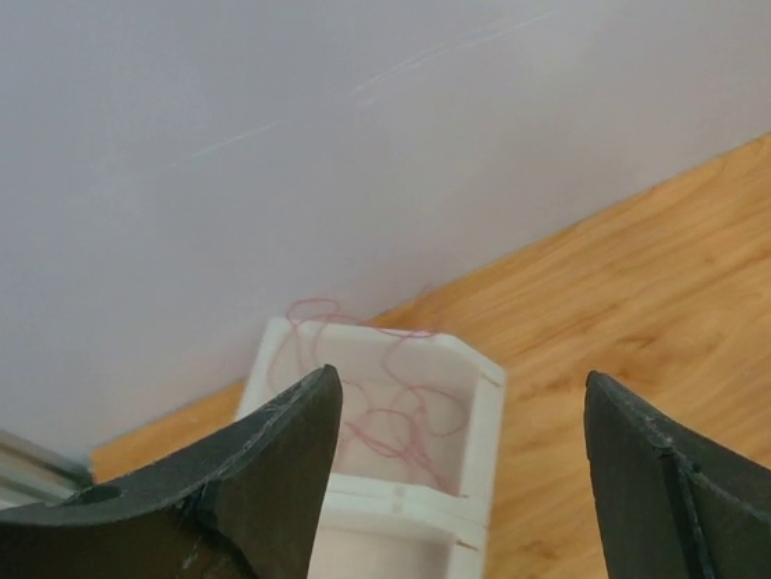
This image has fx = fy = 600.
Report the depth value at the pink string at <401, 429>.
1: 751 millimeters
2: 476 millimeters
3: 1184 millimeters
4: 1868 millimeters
2
